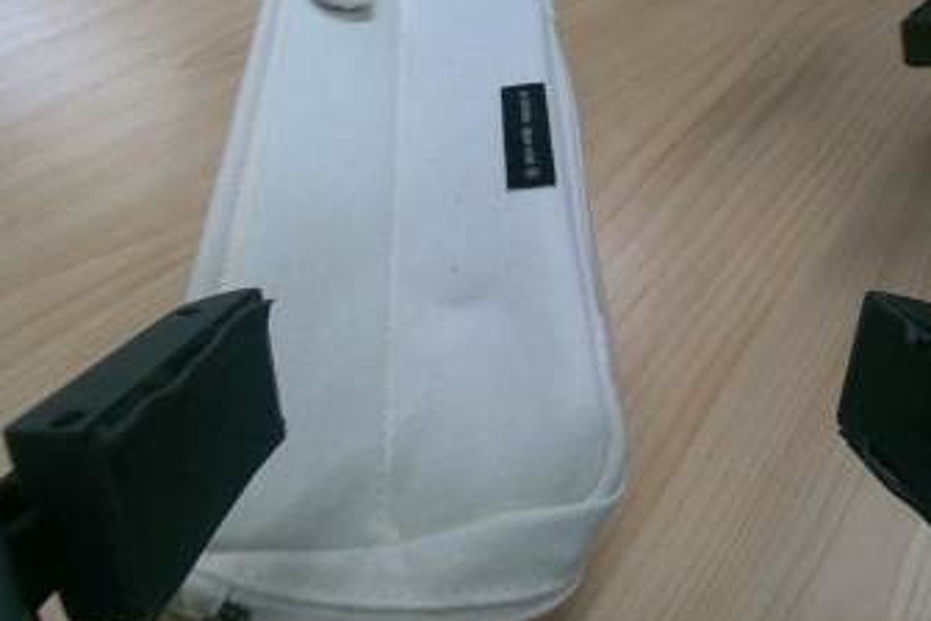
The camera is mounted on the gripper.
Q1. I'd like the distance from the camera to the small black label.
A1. approx. 6.1 in

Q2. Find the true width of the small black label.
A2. approx. 0.5 in

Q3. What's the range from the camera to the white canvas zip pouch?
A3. approx. 4.6 in

